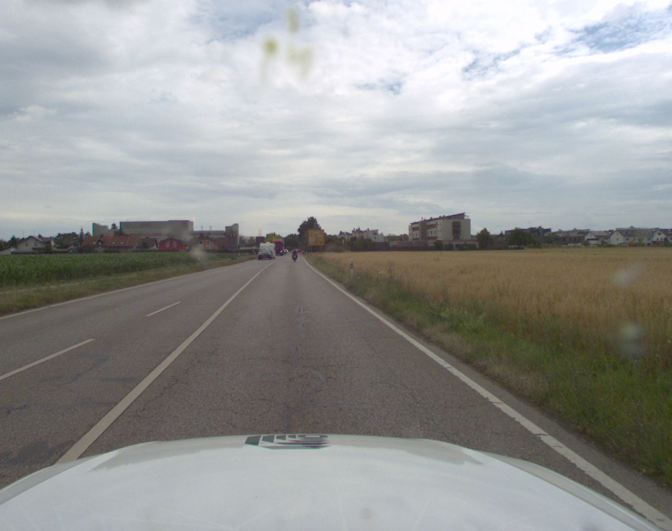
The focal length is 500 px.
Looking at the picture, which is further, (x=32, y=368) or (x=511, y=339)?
(x=511, y=339)

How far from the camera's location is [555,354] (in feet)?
21.6

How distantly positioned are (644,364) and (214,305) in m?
10.4

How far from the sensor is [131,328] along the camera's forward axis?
31.4 ft

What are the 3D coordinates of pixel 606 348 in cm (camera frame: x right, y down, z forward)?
(321, 97, 657)

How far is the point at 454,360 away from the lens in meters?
7.17

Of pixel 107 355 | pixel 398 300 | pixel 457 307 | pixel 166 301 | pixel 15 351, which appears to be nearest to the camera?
pixel 107 355

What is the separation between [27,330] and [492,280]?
34.6ft

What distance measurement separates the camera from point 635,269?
13.8m

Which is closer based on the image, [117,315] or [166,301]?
[117,315]

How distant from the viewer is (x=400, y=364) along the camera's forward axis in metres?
6.89

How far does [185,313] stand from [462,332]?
6.47 meters

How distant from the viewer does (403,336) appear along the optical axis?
911cm

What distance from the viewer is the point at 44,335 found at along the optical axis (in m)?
9.10

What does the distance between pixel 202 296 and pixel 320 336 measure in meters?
8.19

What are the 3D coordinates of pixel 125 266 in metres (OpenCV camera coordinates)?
(-17.10, 0.04, 39.05)

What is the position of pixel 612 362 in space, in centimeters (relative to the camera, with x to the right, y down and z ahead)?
(297, 103, 594)

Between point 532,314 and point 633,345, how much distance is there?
177cm

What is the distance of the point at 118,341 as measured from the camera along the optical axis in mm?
8199

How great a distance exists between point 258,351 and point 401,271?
44.5 feet

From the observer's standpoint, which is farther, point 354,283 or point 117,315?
point 354,283

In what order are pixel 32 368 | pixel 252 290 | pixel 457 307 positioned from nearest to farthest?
pixel 32 368
pixel 457 307
pixel 252 290

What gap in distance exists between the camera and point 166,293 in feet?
57.9
